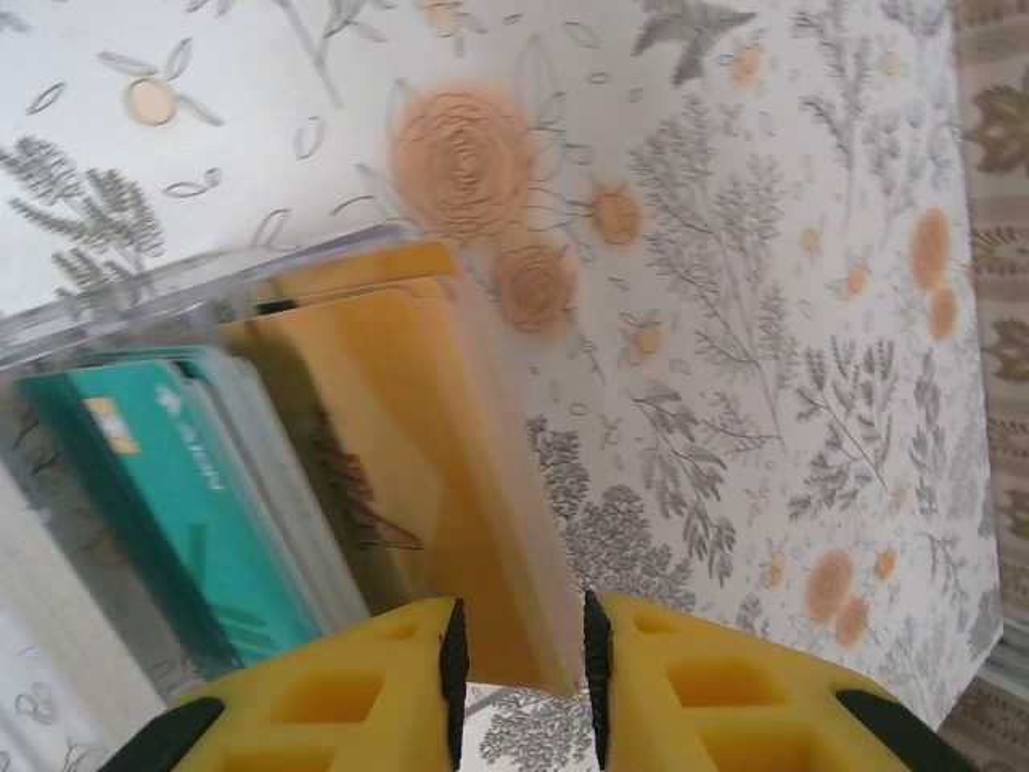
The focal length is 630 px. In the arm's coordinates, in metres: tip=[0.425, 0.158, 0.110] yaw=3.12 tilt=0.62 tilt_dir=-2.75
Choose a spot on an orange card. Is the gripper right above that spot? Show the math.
Orange card: at (378, 435)
Going straight down, the gripper lands at: (447, 558)
Gap right in the image: about -0.010 m
Gap up in the image: about 0.024 m
Image right, in the arm's axes = (cos(yaw), sin(yaw)) = (cos(3.12), sin(3.12)) = (-1.000, 0.022)
Image up, in the arm's axes = (-sin(yaw), cos(yaw)) = (-0.022, -1.000)
Move = gap right * image right + gap up * image up = -0.010 * (-1.000, 0.022) + 0.024 * (-0.022, -1.000) = (0.009, -0.024) m
Target = tip + move = (0.425, 0.158) + (0.009, -0.024) = (0.434, 0.134) m
Distance to move = sqrt(0.009^2 + (-0.024)^2) = 0.026 m
Lined up (within 0.02 m)? 0.026 >= 0.02, so no
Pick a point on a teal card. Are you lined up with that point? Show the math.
Teal card: at (161, 483)
Going straight down, the gripper lands at: (447, 558)
Gap right in the image: about -0.042 m
Gap up in the image: about 0.019 m
Image right, in the arm's axes = (cos(yaw), sin(yaw)) = (cos(3.12), sin(3.12)) = (-1.000, 0.022)
Image up, in the arm's axes = (-sin(yaw), cos(yaw)) = (-0.022, -1.000)
Move = gap right * image right + gap up * image up = -0.042 * (-1.000, 0.022) + 0.019 * (-0.022, -1.000) = (0.042, -0.020) m
Target = tip + move = (0.425, 0.158) + (0.042, -0.020) = (0.467, 0.138) m
Distance to move = sqrt(0.042^2 + (-0.020)^2) = 0.047 m
Lined up (within 0.02 m)? 0.047 >= 0.02, so no
